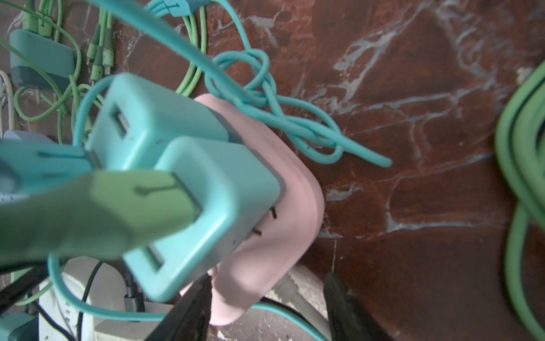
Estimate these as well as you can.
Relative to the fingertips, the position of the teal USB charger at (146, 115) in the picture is higher.
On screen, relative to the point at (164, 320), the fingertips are higher.
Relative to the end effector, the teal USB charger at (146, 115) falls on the left.
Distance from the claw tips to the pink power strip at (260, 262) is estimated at 13 millimetres.
